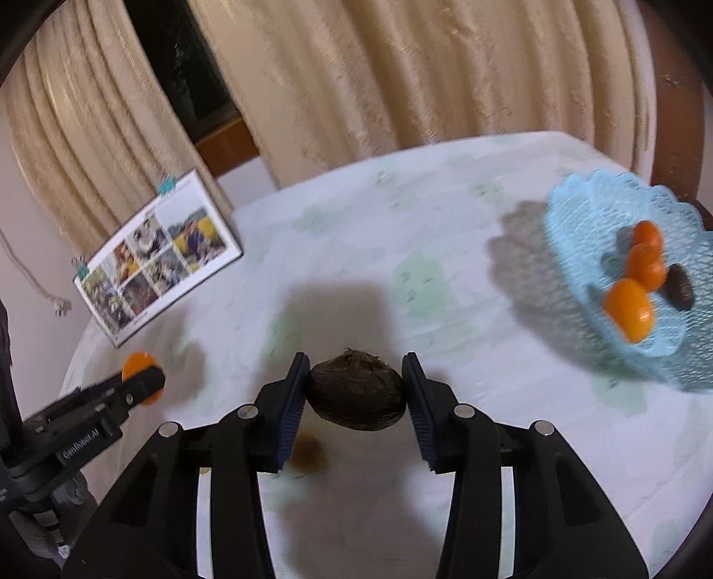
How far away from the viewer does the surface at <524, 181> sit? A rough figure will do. 11 in
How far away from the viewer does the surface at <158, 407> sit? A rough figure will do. 9 in
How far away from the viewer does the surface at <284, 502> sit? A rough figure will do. 5 in
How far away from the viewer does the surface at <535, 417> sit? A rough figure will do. 5 in
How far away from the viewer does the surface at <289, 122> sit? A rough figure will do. 21 in
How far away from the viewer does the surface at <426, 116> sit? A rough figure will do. 18 in
